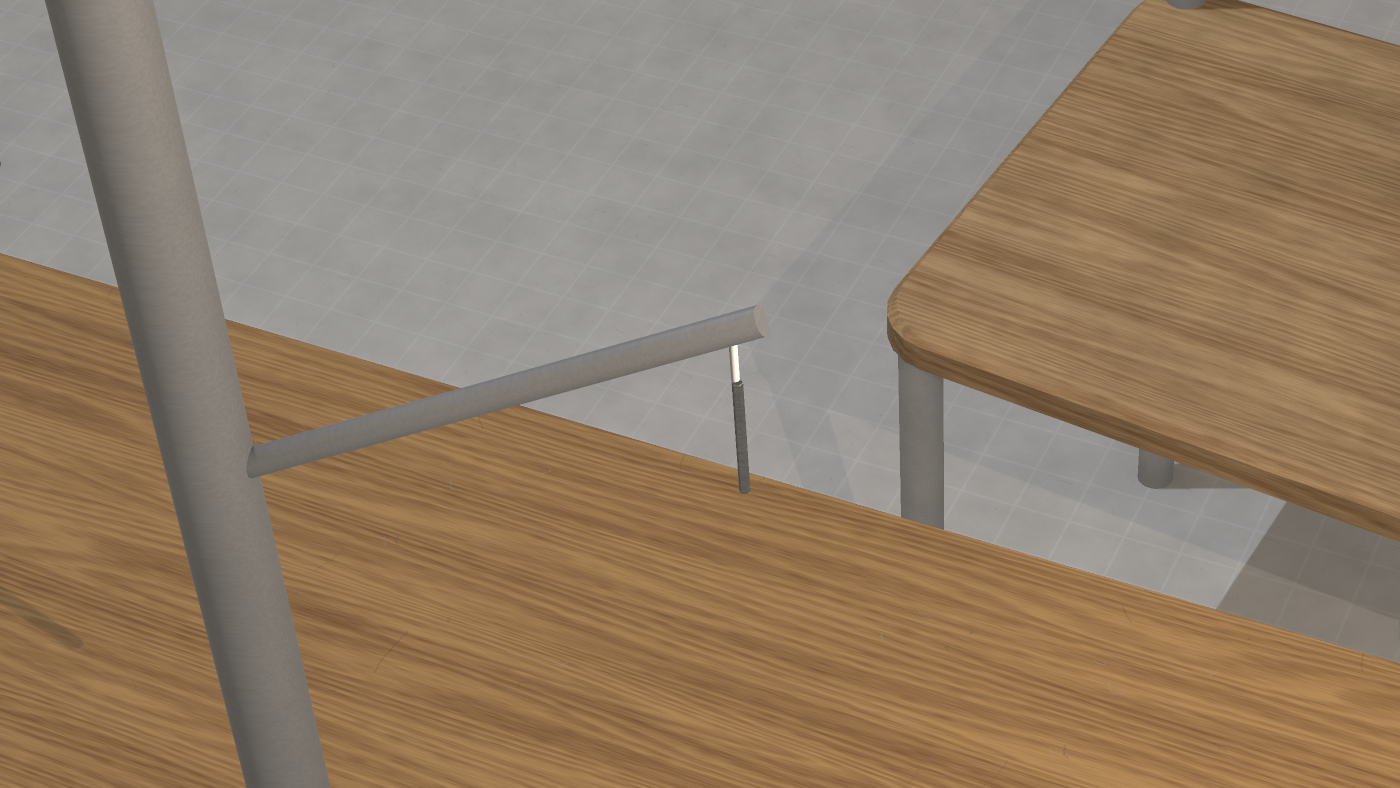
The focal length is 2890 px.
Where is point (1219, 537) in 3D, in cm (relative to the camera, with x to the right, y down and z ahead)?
(40.5, 11.2, 224.9)

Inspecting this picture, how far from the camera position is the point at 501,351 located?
2463 mm

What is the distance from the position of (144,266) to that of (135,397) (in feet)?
1.788

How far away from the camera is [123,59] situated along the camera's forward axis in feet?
2.349

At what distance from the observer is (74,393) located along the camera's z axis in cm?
129.7

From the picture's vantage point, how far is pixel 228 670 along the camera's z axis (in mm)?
867

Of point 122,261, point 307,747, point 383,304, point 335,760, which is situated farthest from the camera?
point 383,304

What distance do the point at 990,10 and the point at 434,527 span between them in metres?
1.675

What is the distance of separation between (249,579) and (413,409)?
0.086m

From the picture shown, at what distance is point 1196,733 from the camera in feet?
3.645

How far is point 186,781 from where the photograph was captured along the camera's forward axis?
1.124 m

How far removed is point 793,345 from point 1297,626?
508mm

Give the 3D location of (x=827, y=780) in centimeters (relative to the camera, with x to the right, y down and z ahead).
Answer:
(4.9, 14.8, 110.5)

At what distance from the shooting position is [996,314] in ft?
5.777

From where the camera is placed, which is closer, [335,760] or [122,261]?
[122,261]

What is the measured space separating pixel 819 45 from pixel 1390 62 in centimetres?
91.5

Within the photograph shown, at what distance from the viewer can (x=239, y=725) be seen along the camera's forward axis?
88.5 centimetres

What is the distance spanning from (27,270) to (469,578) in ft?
1.015

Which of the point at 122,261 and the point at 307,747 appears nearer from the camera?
the point at 122,261

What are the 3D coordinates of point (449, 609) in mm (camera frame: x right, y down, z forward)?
(-103, 88, 1184)

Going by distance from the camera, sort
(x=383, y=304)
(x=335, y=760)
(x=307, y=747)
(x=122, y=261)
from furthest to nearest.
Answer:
1. (x=383, y=304)
2. (x=335, y=760)
3. (x=307, y=747)
4. (x=122, y=261)

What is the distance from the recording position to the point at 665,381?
2422 mm
